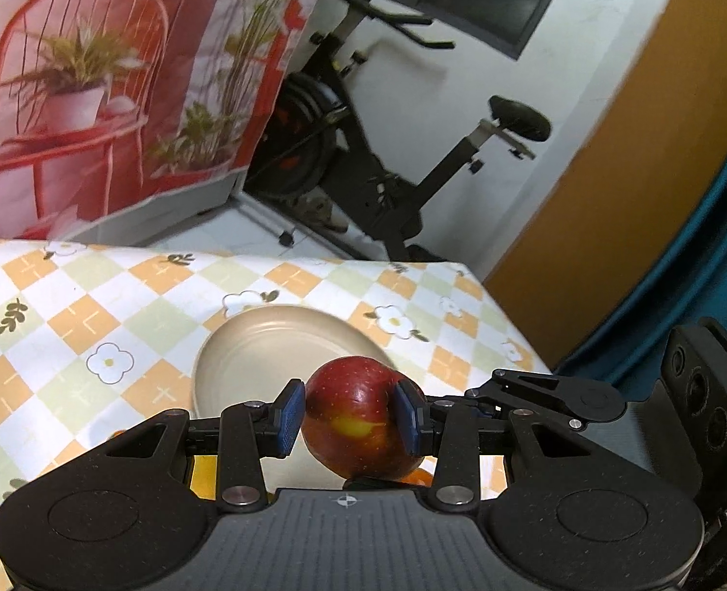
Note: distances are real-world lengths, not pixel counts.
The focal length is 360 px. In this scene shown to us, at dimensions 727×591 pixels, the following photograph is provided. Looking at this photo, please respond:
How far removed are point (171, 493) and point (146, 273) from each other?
13.58 inches

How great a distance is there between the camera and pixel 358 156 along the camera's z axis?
3.848ft

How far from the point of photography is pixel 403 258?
4.311 ft

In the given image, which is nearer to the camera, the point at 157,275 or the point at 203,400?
the point at 203,400

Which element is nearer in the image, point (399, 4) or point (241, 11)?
point (241, 11)

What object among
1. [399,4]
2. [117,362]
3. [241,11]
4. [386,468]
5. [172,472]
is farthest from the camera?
[399,4]

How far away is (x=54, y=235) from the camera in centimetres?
58.9

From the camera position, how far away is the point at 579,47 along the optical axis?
3.012 ft

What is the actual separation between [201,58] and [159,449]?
944 millimetres

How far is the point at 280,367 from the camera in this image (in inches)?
12.61

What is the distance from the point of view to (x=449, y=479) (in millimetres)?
66

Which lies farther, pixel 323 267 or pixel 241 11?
pixel 241 11

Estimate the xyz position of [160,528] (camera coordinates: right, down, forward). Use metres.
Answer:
(-0.034, 0.039, 0.044)

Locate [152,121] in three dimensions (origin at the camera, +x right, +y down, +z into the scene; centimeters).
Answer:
(-50.1, -42.3, 68.9)

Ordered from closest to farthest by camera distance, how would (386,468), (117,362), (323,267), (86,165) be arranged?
1. (386,468)
2. (117,362)
3. (323,267)
4. (86,165)

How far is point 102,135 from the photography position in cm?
57.4

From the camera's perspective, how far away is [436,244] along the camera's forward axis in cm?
151.3

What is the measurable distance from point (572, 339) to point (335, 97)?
3.435ft

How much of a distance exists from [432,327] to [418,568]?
440 mm

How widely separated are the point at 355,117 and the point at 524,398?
1.15m

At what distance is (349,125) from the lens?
1.13 metres

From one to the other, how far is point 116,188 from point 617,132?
1.17 meters

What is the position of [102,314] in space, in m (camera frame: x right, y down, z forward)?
(-0.242, 0.016, 0.274)
